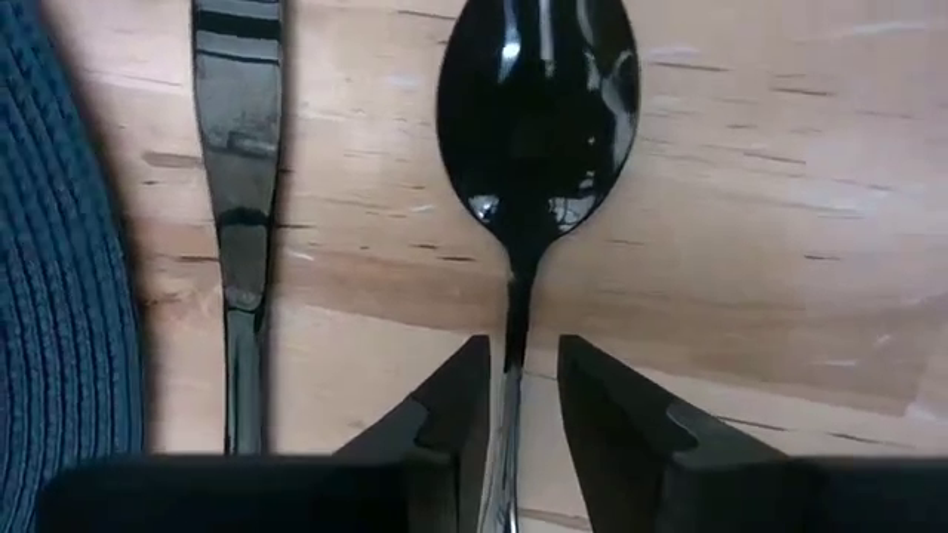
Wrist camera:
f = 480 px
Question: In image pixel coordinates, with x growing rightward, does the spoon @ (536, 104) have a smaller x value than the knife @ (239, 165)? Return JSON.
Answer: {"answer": "no"}

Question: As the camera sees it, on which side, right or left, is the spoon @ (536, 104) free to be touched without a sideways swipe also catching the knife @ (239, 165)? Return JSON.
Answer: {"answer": "right"}

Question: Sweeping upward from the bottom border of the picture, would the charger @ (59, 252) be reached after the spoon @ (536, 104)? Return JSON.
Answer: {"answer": "no"}

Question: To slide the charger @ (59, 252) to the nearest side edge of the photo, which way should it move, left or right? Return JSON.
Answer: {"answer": "left"}

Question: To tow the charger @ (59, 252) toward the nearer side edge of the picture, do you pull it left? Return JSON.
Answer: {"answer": "yes"}

